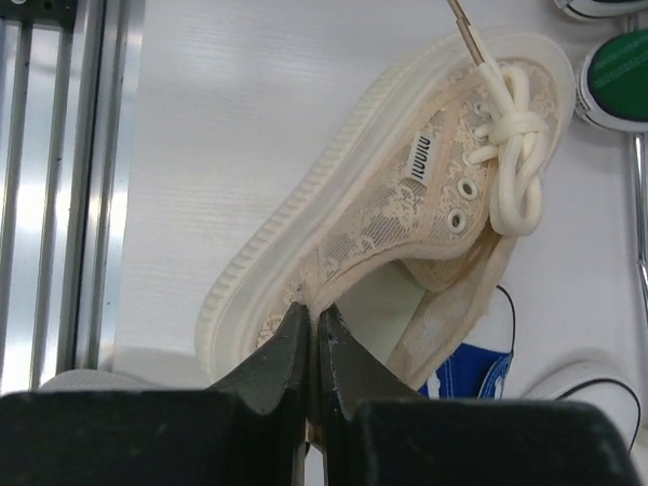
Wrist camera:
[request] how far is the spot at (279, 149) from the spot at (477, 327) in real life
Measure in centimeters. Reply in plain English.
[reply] The estimated distance from the spot at (279, 149) to the spot at (477, 327) is 20.2 cm.
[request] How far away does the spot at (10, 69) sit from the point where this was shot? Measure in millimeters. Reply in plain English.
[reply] The spot at (10, 69) appears at a camera distance of 321 mm.
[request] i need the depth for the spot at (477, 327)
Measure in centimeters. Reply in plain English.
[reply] Along the camera's viewing axis, the spot at (477, 327) is 30.3 cm out.
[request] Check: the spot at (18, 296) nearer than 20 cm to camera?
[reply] No.
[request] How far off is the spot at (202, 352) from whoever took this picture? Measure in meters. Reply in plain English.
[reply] The spot at (202, 352) has a depth from the camera of 0.166 m.
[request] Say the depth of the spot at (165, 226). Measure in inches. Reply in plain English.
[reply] The spot at (165, 226) sits 13.0 in from the camera.
